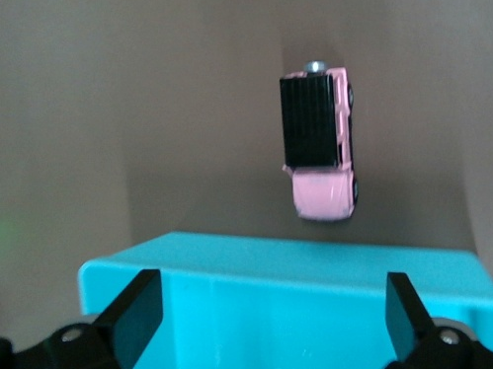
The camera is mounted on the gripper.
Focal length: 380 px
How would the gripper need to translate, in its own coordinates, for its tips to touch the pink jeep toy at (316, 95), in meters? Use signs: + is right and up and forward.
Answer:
(0.022, 0.079, 0.131)
